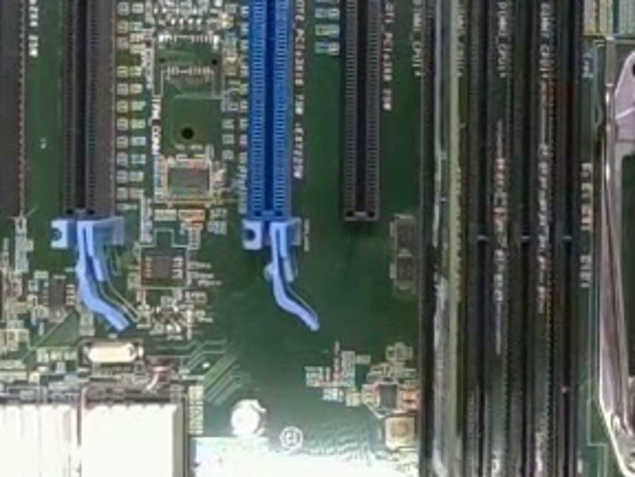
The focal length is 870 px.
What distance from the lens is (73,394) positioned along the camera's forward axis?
8.31 inches

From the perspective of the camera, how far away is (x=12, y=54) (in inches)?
8.11

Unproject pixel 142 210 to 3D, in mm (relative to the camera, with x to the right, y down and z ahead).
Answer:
(-40, -7, 208)

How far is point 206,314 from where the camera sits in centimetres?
20.9

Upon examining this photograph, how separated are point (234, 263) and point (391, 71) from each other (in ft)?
0.190

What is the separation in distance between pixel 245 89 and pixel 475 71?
0.054 m

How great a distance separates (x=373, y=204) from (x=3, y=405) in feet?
0.319

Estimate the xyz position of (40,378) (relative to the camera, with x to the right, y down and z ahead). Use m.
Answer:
(-0.063, 0.032, 0.212)

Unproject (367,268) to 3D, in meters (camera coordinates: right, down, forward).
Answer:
(0.012, 0.007, 0.206)

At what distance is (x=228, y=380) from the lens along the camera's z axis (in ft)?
0.686

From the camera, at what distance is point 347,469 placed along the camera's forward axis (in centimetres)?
20.9

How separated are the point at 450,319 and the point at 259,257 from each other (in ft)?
0.155

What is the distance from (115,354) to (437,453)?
0.258ft

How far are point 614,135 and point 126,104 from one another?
114mm

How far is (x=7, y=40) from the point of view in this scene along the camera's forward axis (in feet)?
0.675

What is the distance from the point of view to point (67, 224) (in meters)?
0.196

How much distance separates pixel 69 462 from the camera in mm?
205

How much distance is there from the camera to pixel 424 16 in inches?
7.96
